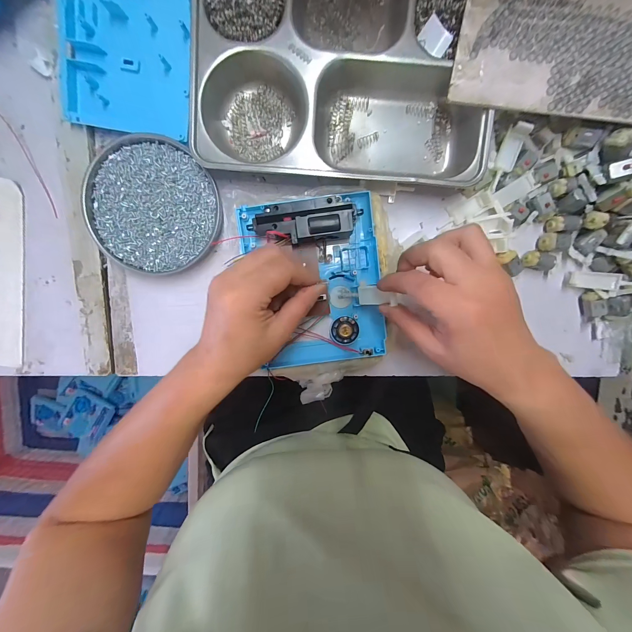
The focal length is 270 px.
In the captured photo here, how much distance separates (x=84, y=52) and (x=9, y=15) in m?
0.085

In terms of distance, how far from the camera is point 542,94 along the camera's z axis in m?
0.245

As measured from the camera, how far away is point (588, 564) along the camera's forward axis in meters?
0.210

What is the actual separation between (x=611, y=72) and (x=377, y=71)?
0.658 ft

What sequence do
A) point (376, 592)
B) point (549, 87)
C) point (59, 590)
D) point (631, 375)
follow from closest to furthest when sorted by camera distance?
point (376, 592) → point (59, 590) → point (549, 87) → point (631, 375)

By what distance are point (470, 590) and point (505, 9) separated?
448mm

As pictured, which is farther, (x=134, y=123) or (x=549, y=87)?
(x=134, y=123)

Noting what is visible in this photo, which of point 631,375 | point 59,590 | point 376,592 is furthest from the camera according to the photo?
point 631,375

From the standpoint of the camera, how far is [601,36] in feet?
0.762

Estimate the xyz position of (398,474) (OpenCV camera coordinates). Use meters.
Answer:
(0.071, 0.137, 0.235)

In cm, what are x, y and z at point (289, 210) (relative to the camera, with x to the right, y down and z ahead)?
(-2.5, -10.0, 25.9)

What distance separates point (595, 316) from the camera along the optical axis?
30.9 cm

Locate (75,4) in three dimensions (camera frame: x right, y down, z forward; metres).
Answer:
(-0.226, -0.293, 0.257)

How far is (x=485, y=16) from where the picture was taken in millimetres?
241

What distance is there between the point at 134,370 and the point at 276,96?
0.344m

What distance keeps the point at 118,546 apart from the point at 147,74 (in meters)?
0.453

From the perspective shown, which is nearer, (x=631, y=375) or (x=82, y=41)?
(x=82, y=41)

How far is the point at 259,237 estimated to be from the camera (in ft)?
0.911

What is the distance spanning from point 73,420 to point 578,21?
138.1 centimetres

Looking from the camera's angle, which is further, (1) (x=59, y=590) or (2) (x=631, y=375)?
(2) (x=631, y=375)

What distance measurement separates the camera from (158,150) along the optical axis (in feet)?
0.915

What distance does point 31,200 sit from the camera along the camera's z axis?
11.68 inches

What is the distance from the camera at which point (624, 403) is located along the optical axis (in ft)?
1.092
